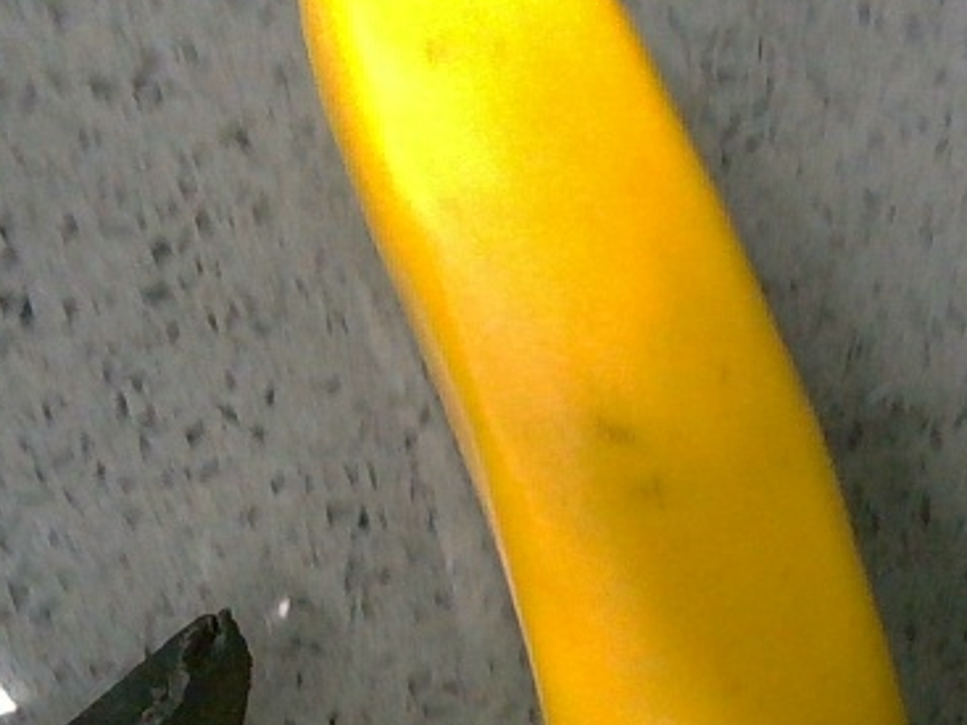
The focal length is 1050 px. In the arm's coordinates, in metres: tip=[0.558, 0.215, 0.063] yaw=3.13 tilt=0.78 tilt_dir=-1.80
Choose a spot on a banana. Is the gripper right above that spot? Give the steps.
Banana: at (607, 491)
Where the gripper would land: (636, 633)
Error right in the picture ≈ -0.007 m
Error up in the picture ≈ 0.011 m
Picture right, in the arm's axes = (cos(yaw), sin(yaw)) = (cos(3.13), sin(3.13)) = (-1.000, 0.012)
Picture up, in the arm's axes = (-sin(yaw), cos(yaw)) = (-0.012, -1.000)
Move = error right × picture right + error up × picture up = -0.007 × (-1.000, 0.012) + 0.011 × (-0.012, -1.000) = (0.007, -0.011) m
Target = tip + move = (0.558, 0.215) + (0.007, -0.011) = (0.565, 0.204) m
Length of the move = √(0.007² + (-0.011)²) = 0.013 m
Lined up (within 0.02 m)? 0.013 < 0.02, so yes
